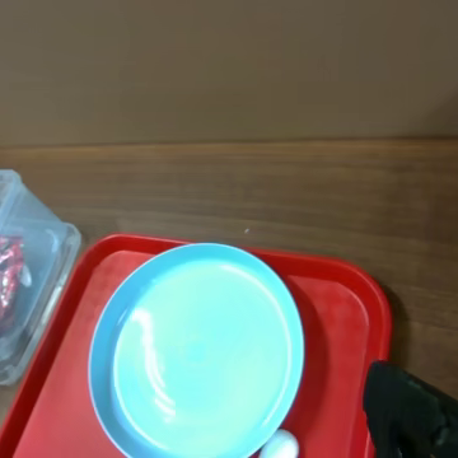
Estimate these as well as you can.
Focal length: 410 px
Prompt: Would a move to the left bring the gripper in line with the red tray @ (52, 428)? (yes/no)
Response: yes

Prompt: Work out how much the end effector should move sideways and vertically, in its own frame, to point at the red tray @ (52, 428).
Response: left: 10.8 cm / down: 24.6 cm

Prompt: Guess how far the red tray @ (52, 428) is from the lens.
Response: 37.0 cm

